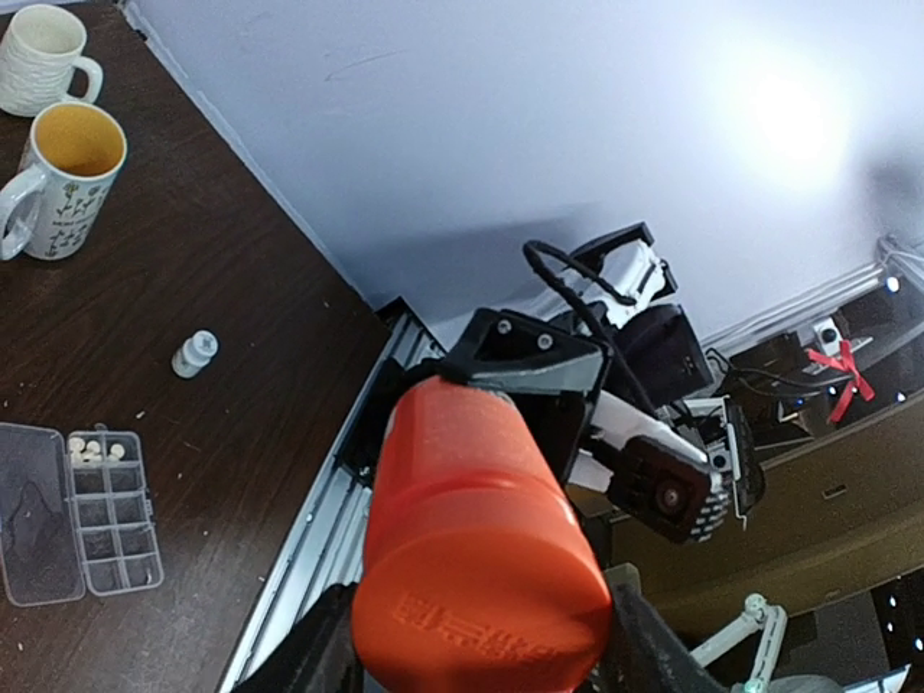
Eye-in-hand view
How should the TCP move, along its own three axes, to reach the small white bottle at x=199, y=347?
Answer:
24.7 cm to the left, then 6.1 cm down, then 29.0 cm forward
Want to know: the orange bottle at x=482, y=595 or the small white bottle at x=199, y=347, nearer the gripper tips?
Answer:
the orange bottle
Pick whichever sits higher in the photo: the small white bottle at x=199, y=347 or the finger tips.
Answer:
the small white bottle at x=199, y=347
